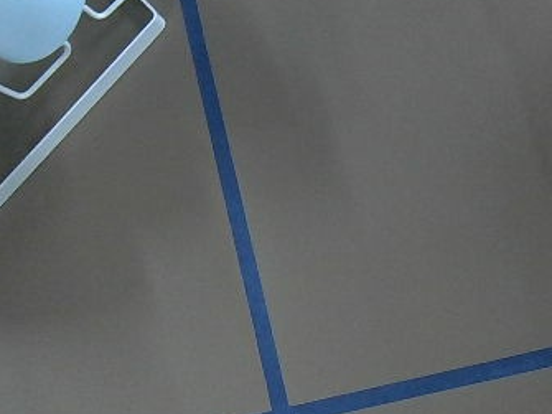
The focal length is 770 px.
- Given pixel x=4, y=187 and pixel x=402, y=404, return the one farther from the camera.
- Farther: pixel x=4, y=187
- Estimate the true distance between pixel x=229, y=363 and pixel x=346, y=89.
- Somewhere around 168mm.
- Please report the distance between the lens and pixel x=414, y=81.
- 430mm or so.
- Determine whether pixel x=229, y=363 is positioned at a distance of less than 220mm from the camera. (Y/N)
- N.
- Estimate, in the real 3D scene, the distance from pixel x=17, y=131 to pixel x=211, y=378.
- Estimated: 193mm.
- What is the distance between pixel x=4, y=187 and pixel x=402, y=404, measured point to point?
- Somewhere around 270mm.
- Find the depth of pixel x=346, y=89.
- Depth: 439mm.
